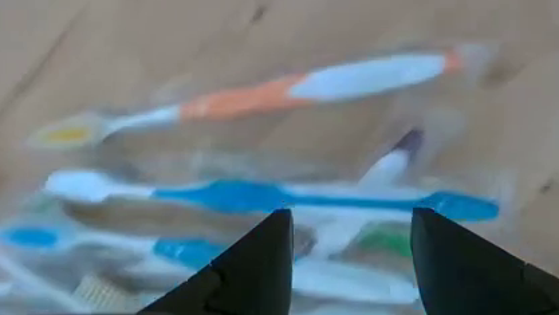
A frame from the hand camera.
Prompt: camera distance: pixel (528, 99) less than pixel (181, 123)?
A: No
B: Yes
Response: B

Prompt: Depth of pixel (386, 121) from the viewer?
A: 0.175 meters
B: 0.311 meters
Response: A

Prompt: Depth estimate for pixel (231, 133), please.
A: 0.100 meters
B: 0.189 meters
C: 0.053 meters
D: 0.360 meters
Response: B

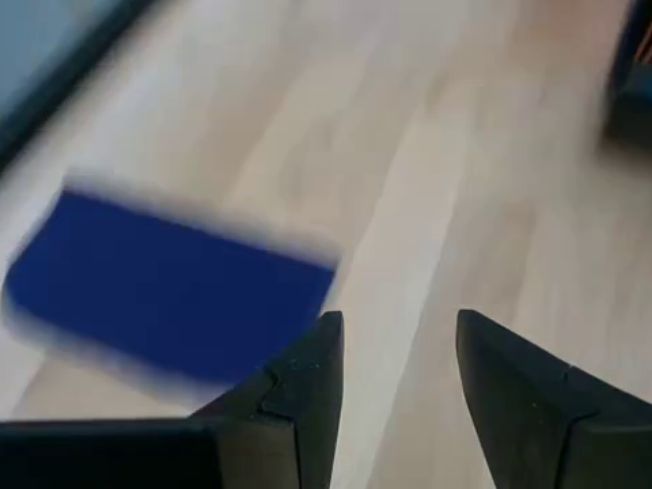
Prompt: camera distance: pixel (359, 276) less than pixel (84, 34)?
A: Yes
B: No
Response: A

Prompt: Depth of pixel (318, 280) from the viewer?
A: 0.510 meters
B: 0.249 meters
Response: B

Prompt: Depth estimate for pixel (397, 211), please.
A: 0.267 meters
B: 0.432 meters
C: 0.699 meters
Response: A

